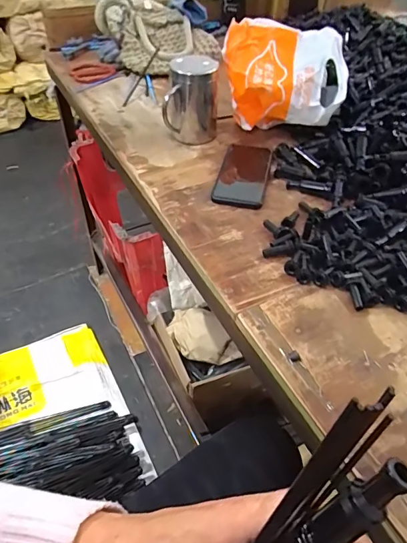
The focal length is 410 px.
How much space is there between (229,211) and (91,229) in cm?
87.1

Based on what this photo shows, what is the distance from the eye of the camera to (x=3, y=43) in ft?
6.200

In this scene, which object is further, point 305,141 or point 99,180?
point 99,180

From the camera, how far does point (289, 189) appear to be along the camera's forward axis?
24.12 inches

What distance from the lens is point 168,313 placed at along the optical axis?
3.558 feet

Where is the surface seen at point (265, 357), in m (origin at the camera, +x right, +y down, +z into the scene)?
(0.064, 0.089, 0.421)

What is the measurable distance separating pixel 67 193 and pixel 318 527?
166.8 cm

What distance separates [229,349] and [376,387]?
61.2 cm

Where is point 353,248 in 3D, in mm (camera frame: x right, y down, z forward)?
(186, -28, 505)

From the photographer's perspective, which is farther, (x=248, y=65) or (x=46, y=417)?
(x=46, y=417)

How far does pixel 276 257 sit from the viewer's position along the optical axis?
50.8 cm

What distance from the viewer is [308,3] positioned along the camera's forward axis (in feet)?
3.808

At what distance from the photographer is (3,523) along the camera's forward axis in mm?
248

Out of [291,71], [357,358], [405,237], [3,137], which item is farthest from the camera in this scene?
[3,137]

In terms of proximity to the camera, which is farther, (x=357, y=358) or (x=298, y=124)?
(x=298, y=124)

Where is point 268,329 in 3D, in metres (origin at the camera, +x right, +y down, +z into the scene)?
(0.069, 0.061, 0.434)

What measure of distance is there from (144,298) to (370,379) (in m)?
0.868

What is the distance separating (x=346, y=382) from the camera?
39.5 centimetres

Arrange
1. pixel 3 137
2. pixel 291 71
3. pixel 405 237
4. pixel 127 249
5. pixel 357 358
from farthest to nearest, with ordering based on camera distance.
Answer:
pixel 3 137 > pixel 127 249 > pixel 291 71 > pixel 405 237 > pixel 357 358

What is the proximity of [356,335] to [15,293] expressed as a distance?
4.032 feet

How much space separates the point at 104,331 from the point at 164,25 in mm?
865

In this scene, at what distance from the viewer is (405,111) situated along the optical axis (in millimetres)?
672

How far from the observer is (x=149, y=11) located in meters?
0.931
